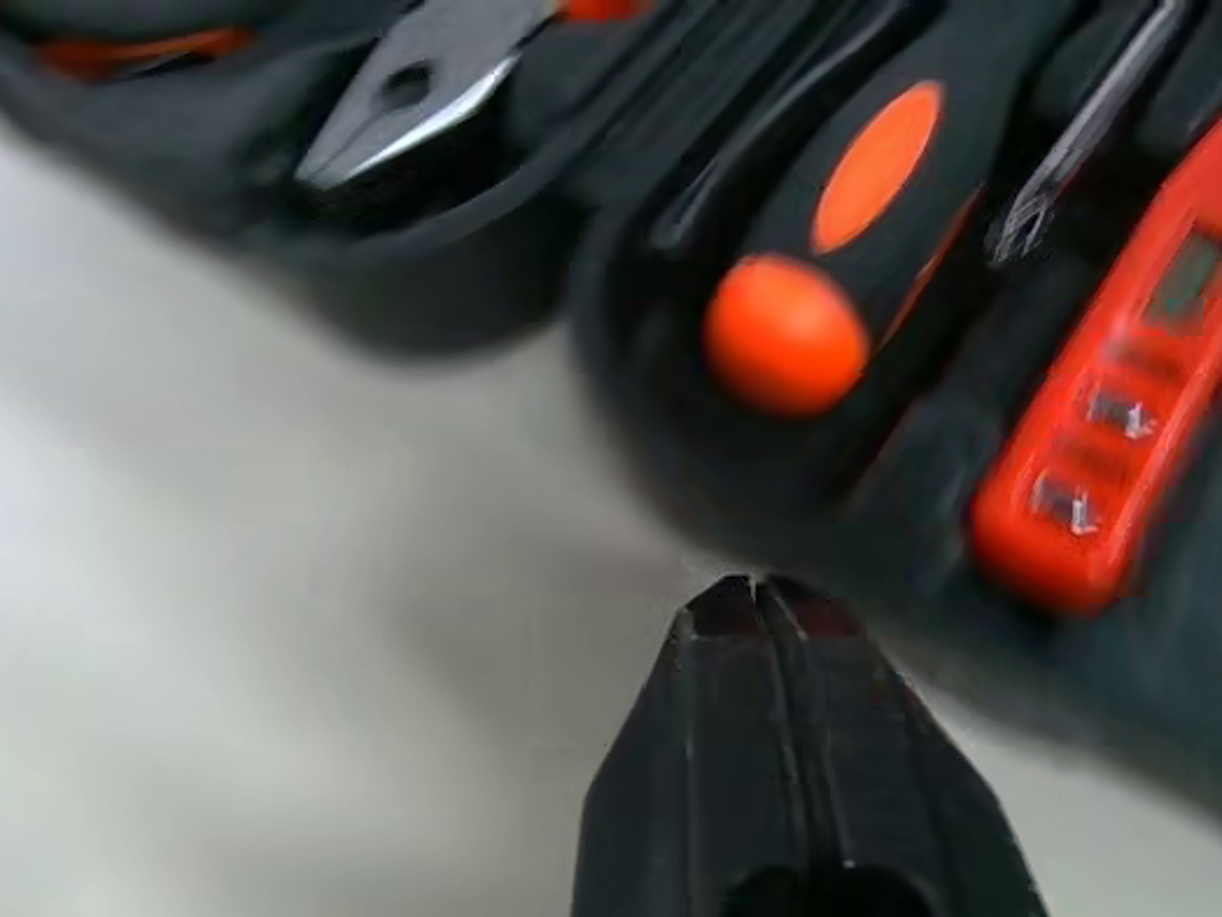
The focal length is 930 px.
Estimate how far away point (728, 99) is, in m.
0.129
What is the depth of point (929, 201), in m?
0.125
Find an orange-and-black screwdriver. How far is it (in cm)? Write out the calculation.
Location: (864, 215)
Edges: (810, 142), (957, 228)
Size in pixels = √((957 - 810)² + (228 - 142)²) = 170 px
True size ≈ 2.4 cm
Distance = focal length · true size / size in pixels = 930 · 2.4 / 170 = 13.1 cm
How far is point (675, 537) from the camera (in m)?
0.130
